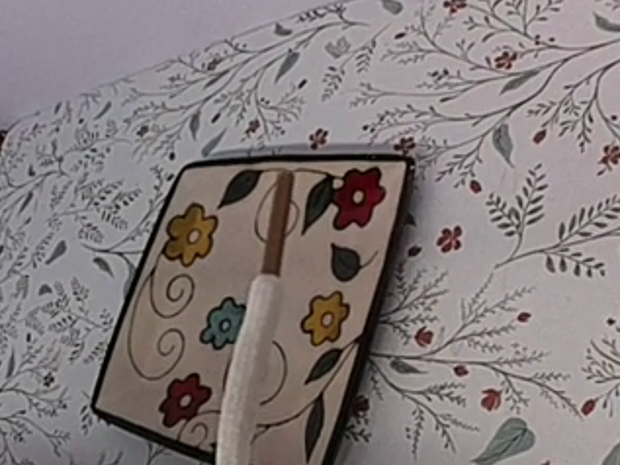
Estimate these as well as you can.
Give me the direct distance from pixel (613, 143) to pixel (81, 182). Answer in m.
0.492 m
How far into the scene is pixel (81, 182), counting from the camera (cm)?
64.0 cm
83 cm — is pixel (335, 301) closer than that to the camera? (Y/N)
Y
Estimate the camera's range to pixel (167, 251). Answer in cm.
49.7 cm
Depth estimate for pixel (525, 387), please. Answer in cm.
32.5 cm
